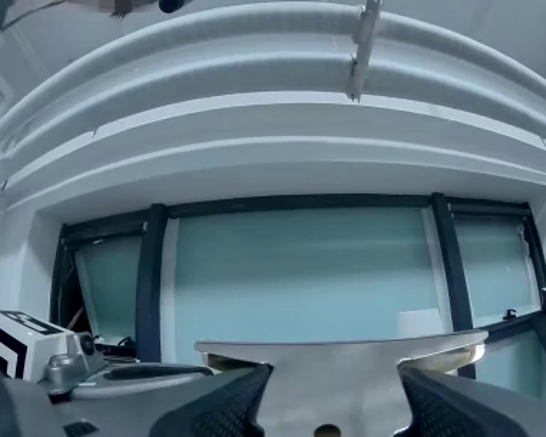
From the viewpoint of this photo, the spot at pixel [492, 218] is 103.7 cm away.
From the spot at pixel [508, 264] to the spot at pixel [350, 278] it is 117.8 cm.
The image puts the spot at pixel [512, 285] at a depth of 83.6 cm.
